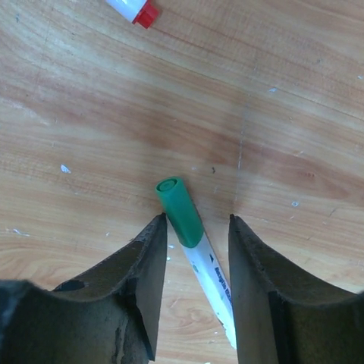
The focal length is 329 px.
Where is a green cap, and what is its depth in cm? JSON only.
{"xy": [179, 210], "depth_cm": 14.2}
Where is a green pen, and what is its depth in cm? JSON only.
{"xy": [212, 284], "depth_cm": 16.3}
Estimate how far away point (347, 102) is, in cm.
13.3
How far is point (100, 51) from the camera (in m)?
0.113
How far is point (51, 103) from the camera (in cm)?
12.0
